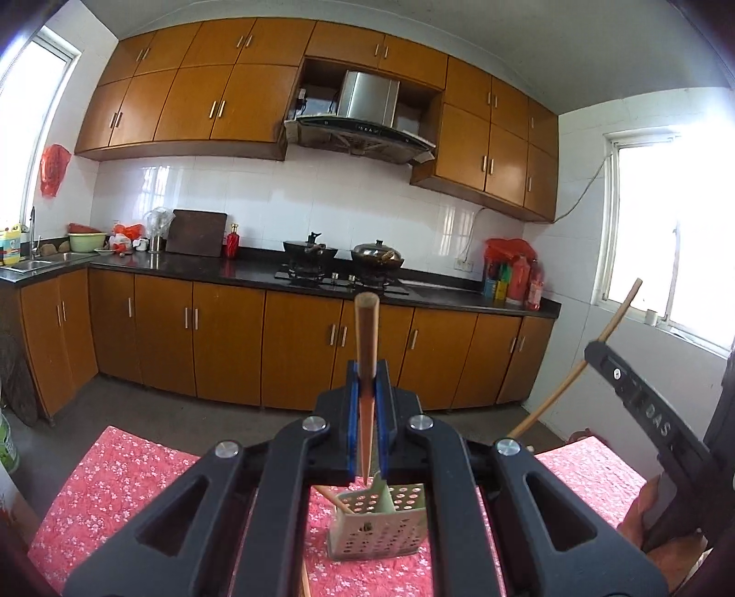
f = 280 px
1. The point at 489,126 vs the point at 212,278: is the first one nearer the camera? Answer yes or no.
No.
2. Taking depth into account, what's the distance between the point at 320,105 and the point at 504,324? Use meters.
From the point at 320,105 to the point at 504,324 it is 1.84 meters.
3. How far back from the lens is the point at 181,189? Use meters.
Measured from the camera, the point at 181,189 is 1.48 meters away.
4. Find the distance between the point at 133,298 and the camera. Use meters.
The point at 133,298 lies at roughly 1.08 meters from the camera.
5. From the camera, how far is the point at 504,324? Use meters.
From where the picture was taken, the point at 504,324 is about 1.57 meters away.
